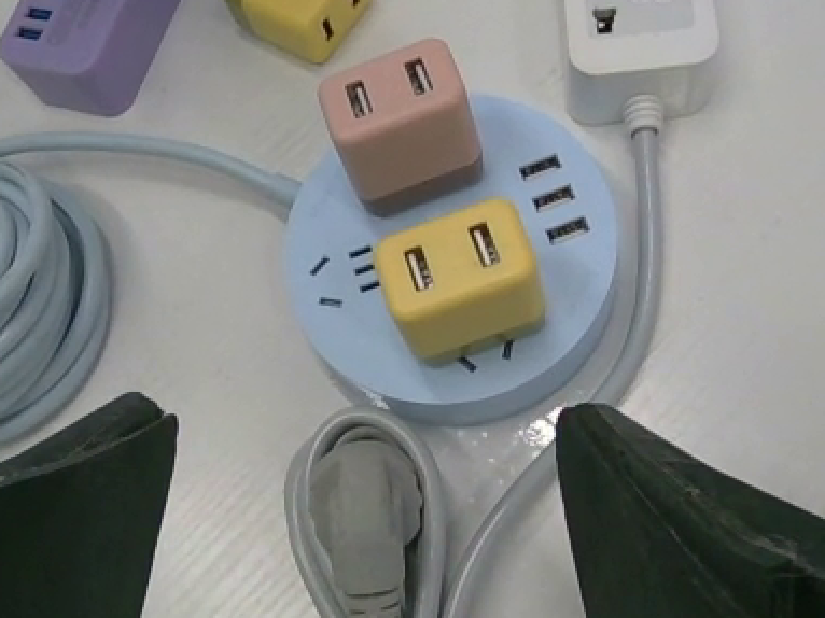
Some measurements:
Compared with the yellow plug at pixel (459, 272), does the purple power strip have more room between it and the photo's top edge?
No.
Suppose the robot picks up the purple power strip, then the yellow plug. Which way does its hand move between the picks, left or right?
Right.
Moving rightward in the image from the purple power strip, is the gripper heading toward or away from the yellow plug?
Toward.
